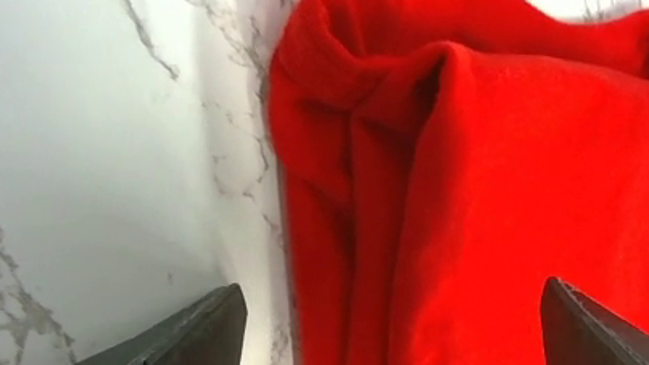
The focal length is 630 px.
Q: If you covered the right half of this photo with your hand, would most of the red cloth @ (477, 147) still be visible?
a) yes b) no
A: b
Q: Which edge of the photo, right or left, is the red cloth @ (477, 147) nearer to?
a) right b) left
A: a
